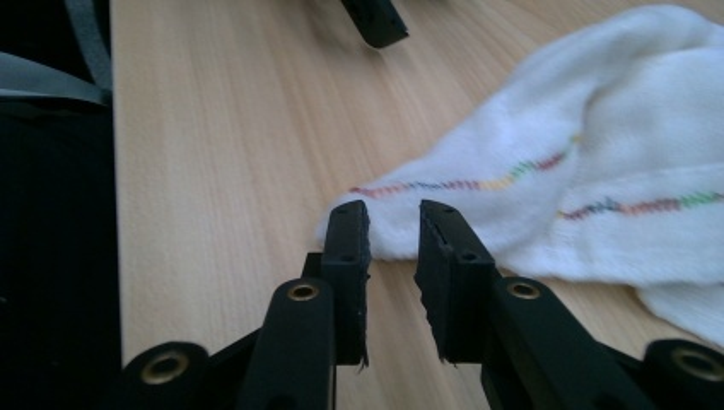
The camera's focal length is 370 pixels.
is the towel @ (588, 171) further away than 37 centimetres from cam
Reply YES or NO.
NO
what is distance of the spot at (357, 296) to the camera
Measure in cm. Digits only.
7.4
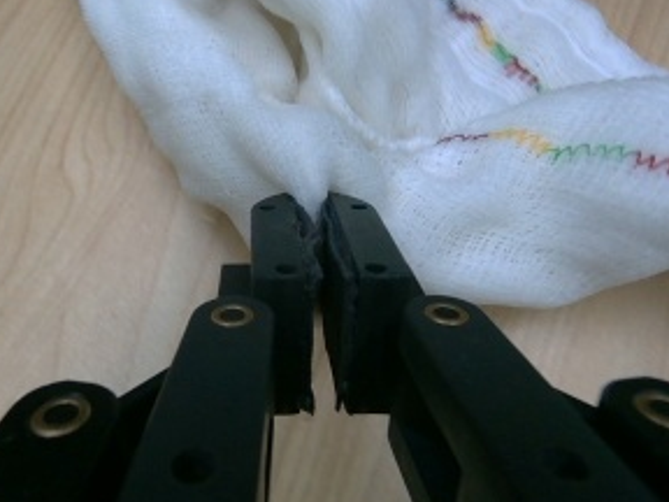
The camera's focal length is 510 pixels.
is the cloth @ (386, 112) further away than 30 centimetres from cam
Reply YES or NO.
NO
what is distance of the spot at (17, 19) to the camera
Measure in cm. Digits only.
16.5
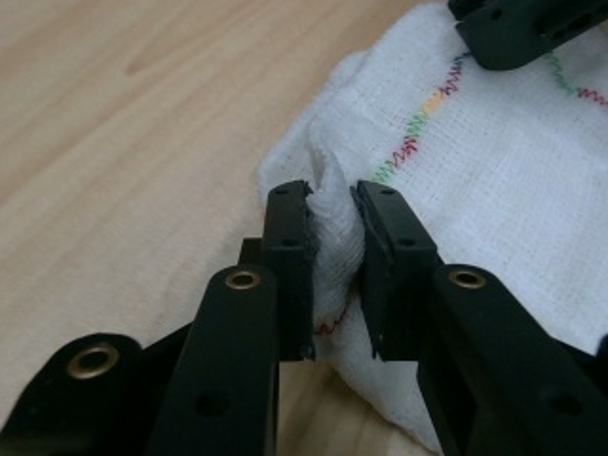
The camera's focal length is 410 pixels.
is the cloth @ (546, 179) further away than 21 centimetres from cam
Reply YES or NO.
NO
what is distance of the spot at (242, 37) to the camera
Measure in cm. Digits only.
15.0
